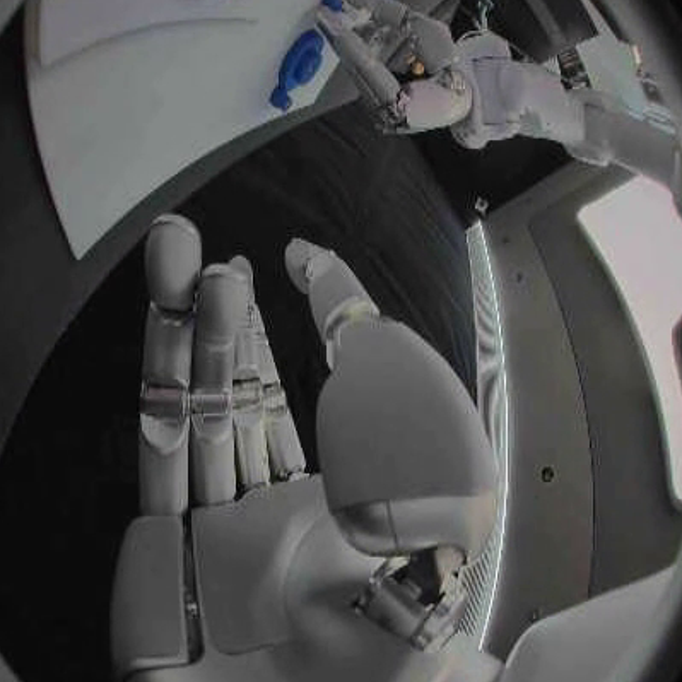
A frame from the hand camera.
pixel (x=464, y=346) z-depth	191 centimeters
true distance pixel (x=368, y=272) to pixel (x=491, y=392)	166 centimeters
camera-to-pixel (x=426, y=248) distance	174 centimeters
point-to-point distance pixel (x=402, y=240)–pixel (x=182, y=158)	148 centimeters
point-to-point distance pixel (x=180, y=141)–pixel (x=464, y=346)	216 centimeters
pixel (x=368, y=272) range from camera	110 centimeters
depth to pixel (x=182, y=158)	14 centimeters
